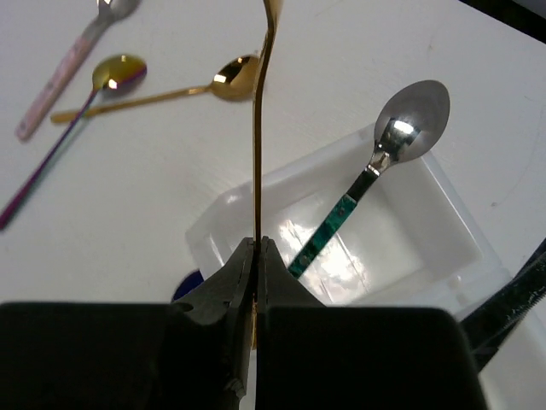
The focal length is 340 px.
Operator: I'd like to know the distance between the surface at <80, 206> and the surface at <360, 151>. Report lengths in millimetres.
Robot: 247mm
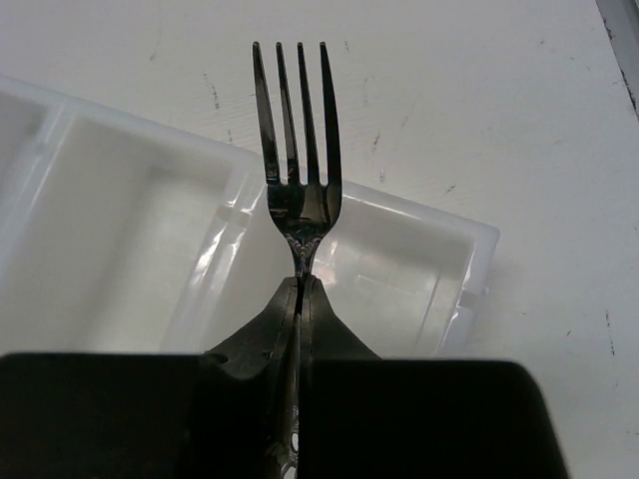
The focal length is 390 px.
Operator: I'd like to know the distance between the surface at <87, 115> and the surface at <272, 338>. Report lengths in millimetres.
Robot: 198mm
